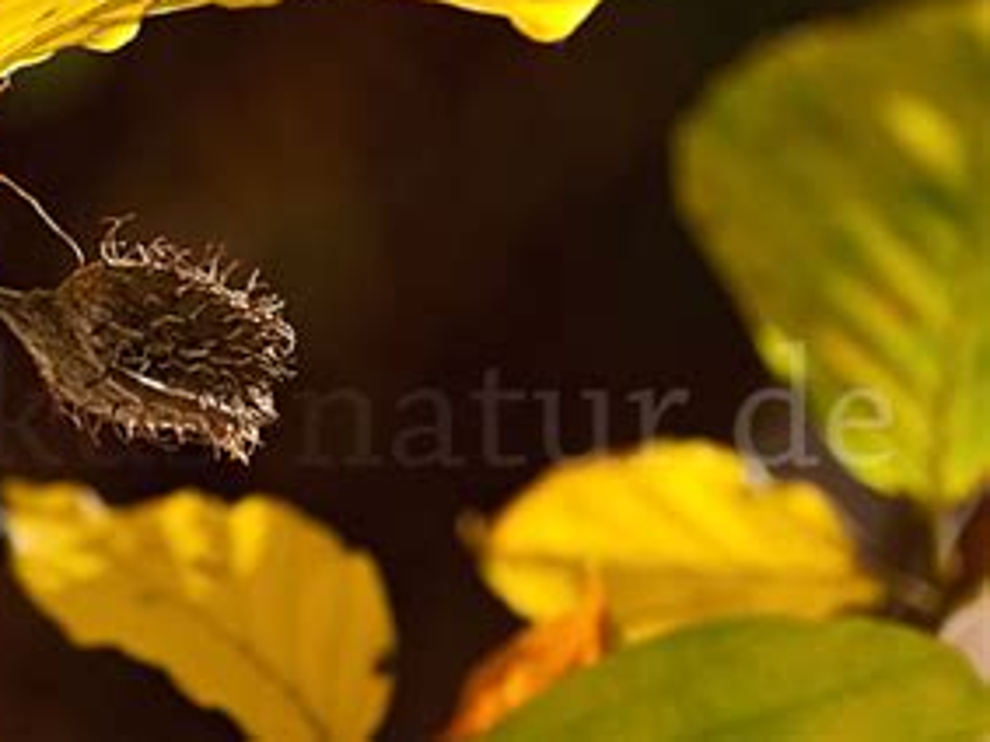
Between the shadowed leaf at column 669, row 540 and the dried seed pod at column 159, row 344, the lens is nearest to the dried seed pod.
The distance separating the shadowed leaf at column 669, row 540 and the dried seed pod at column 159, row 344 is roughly 0.116 metres.
